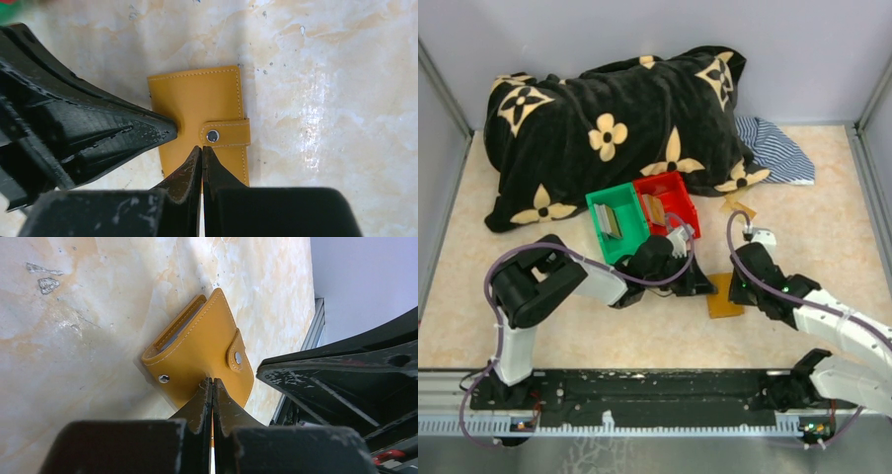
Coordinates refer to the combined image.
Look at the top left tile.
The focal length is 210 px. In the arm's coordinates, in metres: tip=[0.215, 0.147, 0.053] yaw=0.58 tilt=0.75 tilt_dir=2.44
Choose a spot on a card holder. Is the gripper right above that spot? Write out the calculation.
Card holder: at (197, 99)
Going straight down, the gripper lands at: (212, 140)
Gap right in the image ≈ -0.011 m
Gap up in the image ≈ 0.034 m
Image right, in the arm's axes = (cos(yaw), sin(yaw)) = (cos(0.58), sin(0.58)) = (0.836, 0.548)
Image up, in the arm's axes = (-sin(yaw), cos(yaw)) = (-0.548, 0.836)
Move = gap right · image right + gap up · image up = -0.011 · (0.836, 0.548) + 0.034 · (-0.548, 0.836) = (-0.028, 0.022) m
Goal = tip + move = (0.215, 0.147) + (-0.028, 0.022) = (0.187, 0.169) m
Length of the move = √((-0.028)² + 0.022²) = 0.036 m
Lined up (within 0.02 m)? 0.036 ≥ 0.02, so no
